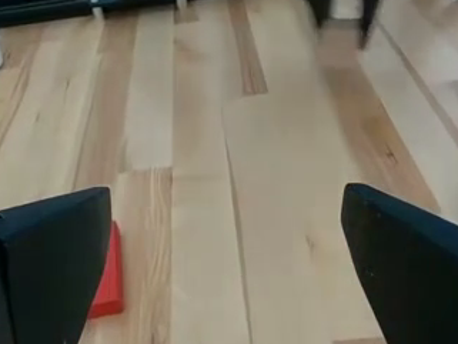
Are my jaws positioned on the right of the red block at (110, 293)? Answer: yes
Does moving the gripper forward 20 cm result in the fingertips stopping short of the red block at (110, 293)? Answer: no
